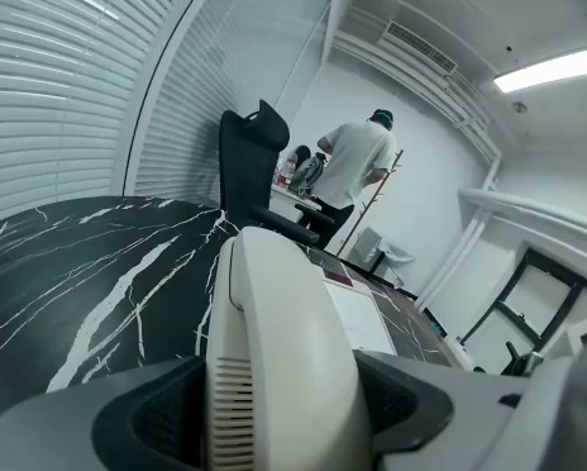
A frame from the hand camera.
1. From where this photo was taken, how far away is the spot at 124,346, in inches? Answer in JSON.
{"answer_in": 3.8}
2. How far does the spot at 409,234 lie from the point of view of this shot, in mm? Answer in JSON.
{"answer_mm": 2685}
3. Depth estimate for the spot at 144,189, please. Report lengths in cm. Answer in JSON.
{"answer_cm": 46.0}
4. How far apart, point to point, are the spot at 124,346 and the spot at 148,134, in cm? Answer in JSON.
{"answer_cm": 51.5}
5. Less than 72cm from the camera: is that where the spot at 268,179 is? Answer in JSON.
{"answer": false}
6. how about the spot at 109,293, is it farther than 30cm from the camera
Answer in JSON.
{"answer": false}
